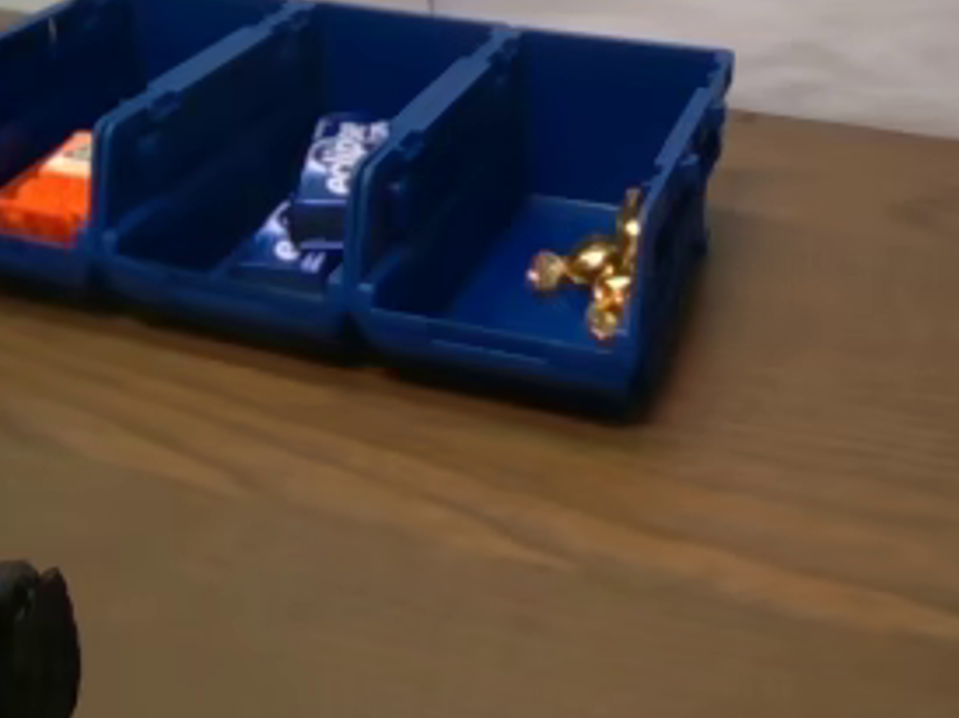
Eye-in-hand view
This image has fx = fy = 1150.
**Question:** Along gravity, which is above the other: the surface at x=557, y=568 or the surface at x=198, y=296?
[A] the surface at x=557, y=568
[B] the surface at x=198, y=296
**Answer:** [B] the surface at x=198, y=296

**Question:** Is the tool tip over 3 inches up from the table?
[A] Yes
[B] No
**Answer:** [A] Yes

